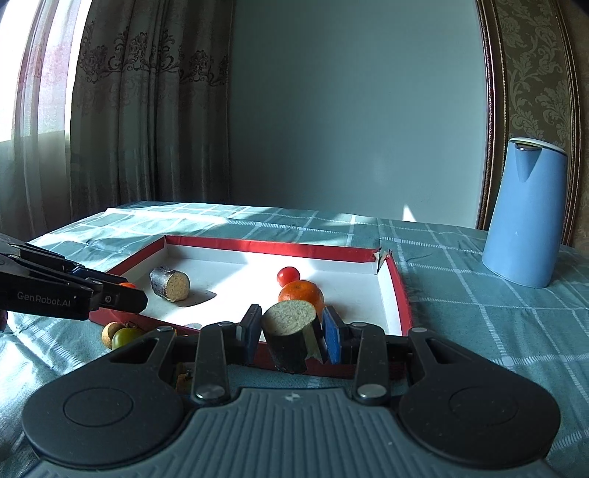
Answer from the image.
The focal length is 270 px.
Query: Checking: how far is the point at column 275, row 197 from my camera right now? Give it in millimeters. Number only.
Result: 1319
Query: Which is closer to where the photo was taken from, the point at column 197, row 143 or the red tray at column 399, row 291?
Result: red tray at column 399, row 291
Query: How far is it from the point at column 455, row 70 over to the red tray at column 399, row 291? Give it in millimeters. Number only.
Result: 1006
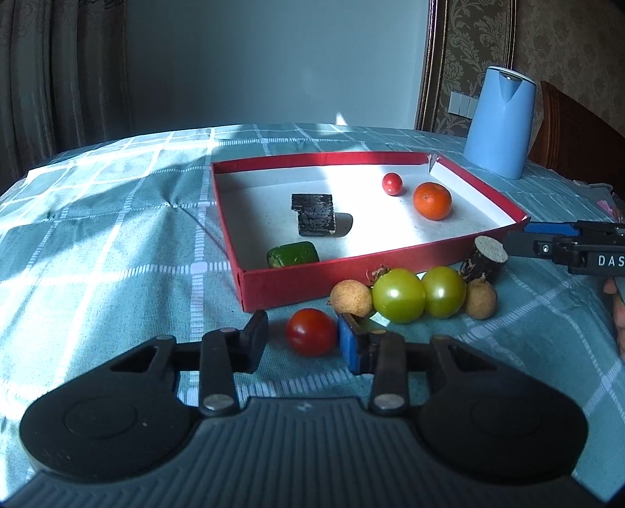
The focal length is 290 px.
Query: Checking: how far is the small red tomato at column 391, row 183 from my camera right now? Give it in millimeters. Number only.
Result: 318
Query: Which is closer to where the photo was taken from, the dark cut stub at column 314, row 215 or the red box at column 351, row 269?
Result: red box
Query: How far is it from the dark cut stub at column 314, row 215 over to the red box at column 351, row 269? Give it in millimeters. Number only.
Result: 64
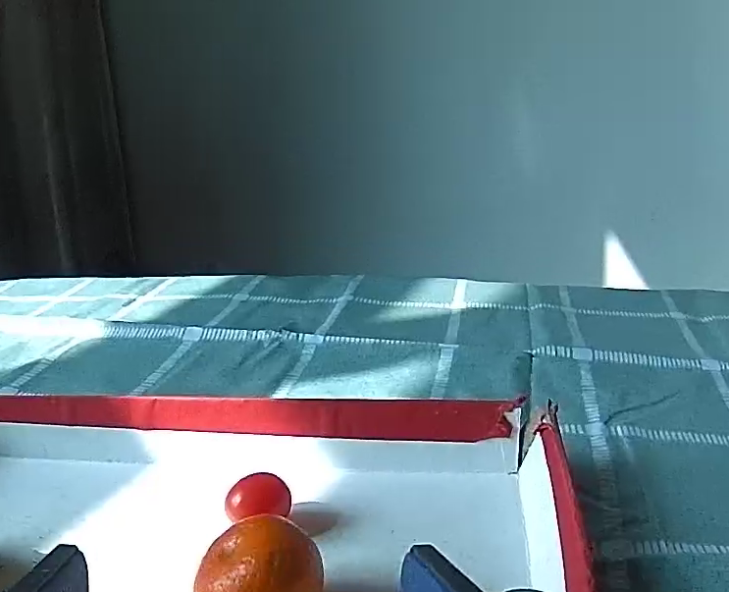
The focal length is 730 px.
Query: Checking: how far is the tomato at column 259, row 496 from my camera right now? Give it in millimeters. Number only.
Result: 280
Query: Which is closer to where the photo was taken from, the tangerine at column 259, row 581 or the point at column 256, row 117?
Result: tangerine at column 259, row 581
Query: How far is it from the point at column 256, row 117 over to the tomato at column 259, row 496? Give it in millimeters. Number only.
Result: 1040
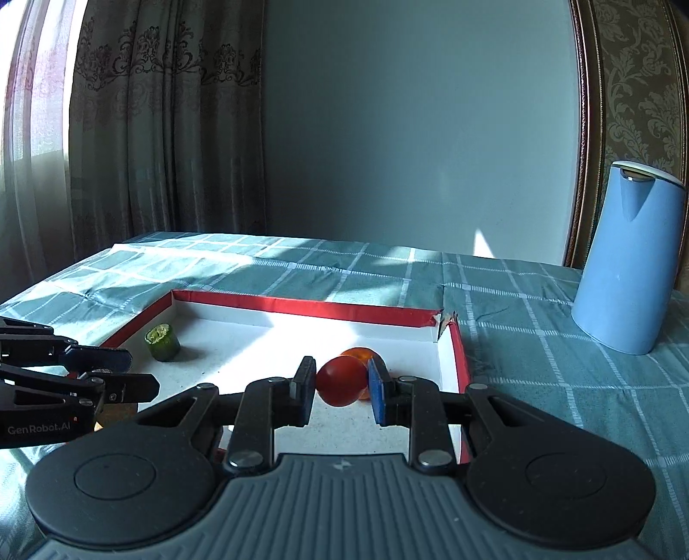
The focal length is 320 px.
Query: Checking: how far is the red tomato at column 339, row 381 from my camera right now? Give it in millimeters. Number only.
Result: 128
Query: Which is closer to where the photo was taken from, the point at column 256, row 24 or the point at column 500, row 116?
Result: point at column 500, row 116
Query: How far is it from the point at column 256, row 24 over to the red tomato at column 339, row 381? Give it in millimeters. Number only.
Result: 1553
